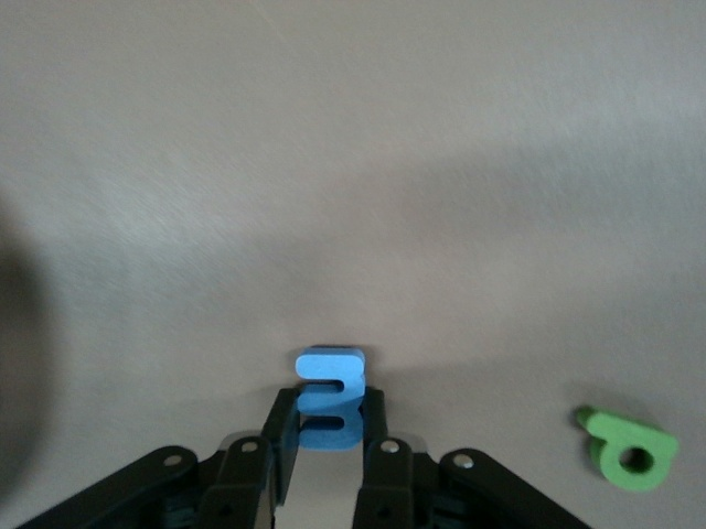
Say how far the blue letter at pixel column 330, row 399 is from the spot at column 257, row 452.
0.039 m

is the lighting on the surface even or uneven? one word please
uneven

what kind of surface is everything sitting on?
it's a plain, smooth greyish surface with a slight sheen, a bit like brushed metal.

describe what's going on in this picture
a black gripper reaches in from the bottom with a blue s-shaped piece between its fingers. a green piece with a round hole in it lies off to the right, and the rest of the grey surface is mostly empty. there's also a dark blurry patch at the left edge.

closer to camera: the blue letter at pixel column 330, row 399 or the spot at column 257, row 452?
the spot at column 257, row 452

